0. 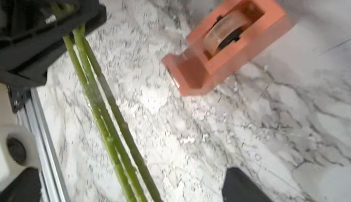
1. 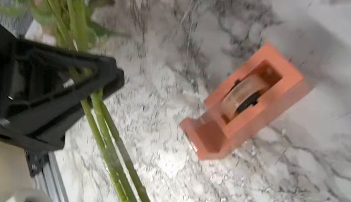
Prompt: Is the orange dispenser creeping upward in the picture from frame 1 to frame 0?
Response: Yes

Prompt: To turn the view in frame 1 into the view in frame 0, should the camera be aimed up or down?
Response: Down

